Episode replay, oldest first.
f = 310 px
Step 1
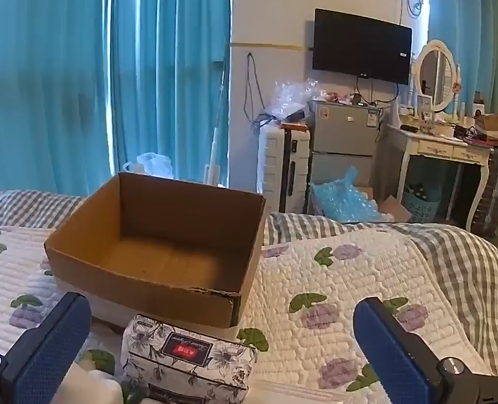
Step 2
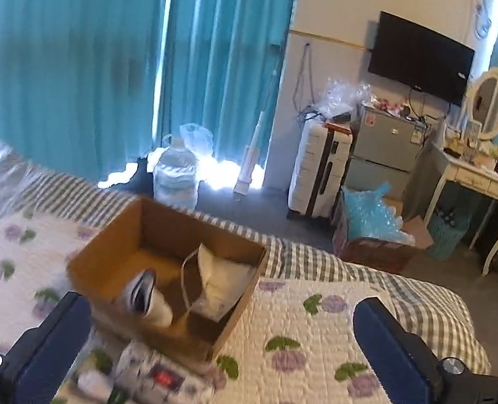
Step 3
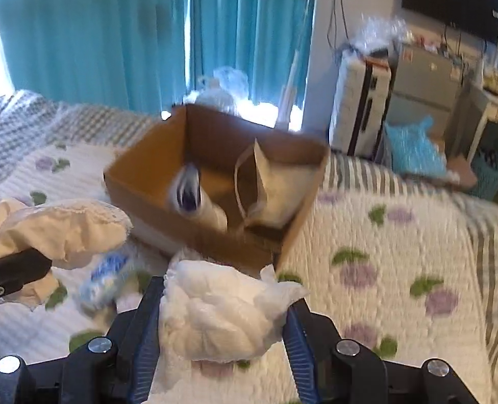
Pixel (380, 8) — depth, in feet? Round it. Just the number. 5
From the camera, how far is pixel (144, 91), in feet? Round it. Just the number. 6
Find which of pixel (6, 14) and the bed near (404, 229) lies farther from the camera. pixel (6, 14)
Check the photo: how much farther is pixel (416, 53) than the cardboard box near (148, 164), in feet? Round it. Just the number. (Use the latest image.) 3
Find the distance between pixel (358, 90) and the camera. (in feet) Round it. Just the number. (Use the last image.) 5
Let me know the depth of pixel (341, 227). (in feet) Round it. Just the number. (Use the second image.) 6
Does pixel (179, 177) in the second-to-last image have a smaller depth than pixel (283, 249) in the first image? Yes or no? no
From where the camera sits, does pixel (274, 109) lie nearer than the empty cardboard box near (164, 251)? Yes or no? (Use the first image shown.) no
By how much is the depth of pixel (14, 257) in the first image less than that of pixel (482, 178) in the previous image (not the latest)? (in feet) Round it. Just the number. 4
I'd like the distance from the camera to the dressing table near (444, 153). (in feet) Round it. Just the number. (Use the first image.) 6
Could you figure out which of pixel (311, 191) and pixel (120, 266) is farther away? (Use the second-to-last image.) pixel (311, 191)
